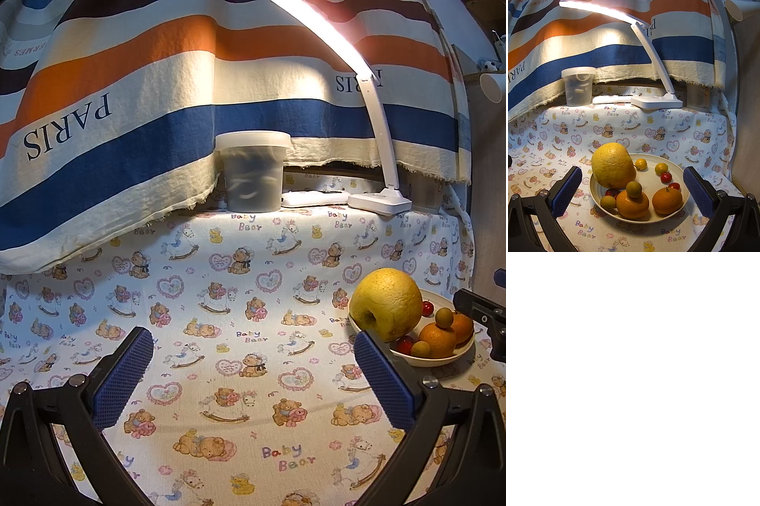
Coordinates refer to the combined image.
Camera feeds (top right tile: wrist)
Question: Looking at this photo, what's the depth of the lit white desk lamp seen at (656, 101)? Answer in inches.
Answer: 11.0 inches

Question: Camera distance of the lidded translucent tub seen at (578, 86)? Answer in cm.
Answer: 28.9 centimeters

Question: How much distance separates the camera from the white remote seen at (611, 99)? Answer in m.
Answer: 0.333 meters

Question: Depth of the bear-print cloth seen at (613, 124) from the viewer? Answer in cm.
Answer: 29.5 centimeters

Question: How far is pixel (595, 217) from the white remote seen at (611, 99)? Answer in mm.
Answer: 289 millimeters

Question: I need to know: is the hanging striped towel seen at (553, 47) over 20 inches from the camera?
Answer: no

